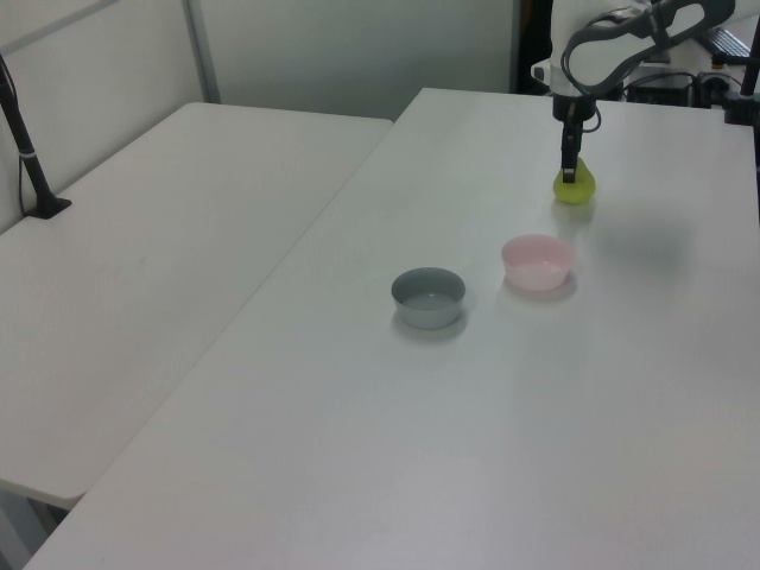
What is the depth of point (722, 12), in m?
0.96
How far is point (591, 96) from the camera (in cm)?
125.9
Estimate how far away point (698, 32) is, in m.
0.99
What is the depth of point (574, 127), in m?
1.28
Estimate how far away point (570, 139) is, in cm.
126.8
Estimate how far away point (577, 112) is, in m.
1.26
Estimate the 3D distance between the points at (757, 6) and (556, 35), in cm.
31.7
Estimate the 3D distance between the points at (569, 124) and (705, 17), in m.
0.33
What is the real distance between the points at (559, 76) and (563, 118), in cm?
8.0
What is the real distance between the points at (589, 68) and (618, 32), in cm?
6.3
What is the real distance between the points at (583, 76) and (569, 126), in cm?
18.8
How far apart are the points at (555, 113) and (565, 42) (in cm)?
13.9
